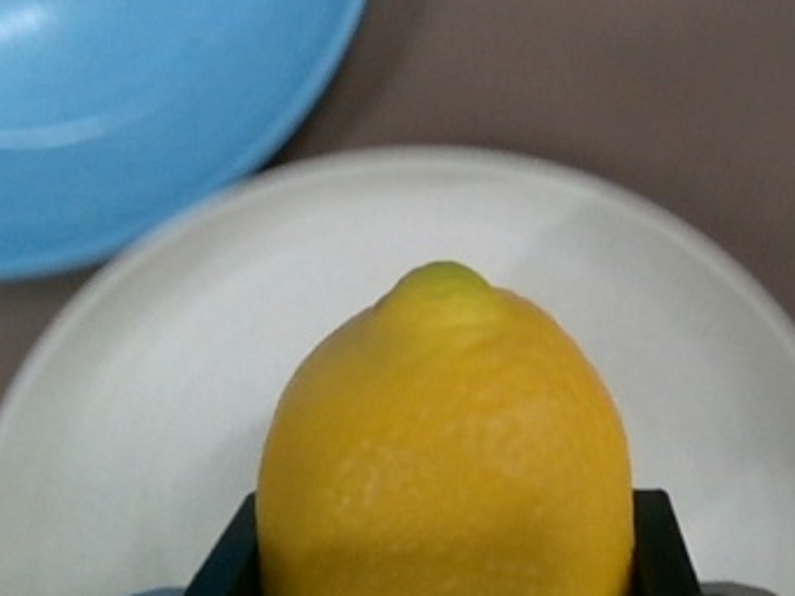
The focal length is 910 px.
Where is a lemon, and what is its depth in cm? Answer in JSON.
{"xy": [445, 517], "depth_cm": 12.1}
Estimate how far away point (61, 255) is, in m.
0.19
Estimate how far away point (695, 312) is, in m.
0.22
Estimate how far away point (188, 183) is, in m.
0.20
